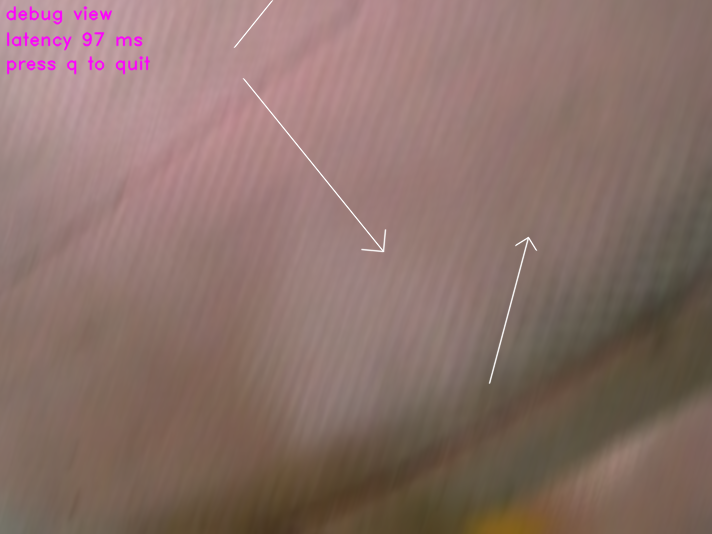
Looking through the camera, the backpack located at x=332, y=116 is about 2.8 inches away.
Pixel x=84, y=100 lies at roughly 2.8 inches from the camera.
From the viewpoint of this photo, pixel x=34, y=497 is 2.7 inches away.
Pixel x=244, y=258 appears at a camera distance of 2.8 inches.
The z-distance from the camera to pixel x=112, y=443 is 2.7 inches.
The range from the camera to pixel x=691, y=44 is 2.7 inches.
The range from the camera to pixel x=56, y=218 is 2.8 inches.
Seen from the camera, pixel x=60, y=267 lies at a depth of 2.8 inches.
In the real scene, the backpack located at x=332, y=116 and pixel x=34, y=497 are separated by 1.7 inches, point to point.
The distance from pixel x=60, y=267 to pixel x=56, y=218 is 0.2 inches.
